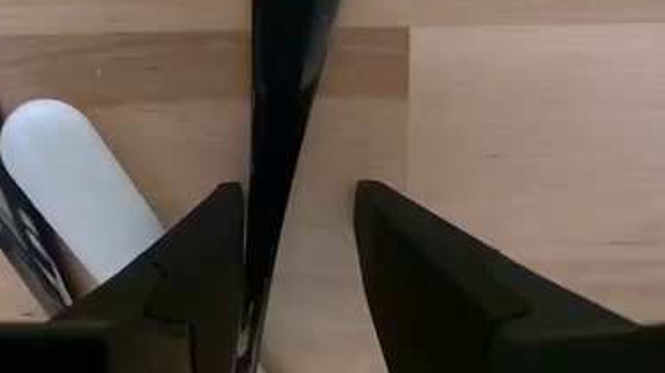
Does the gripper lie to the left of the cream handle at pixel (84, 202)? No
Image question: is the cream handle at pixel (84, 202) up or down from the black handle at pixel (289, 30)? down
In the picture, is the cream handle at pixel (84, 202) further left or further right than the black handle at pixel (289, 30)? left
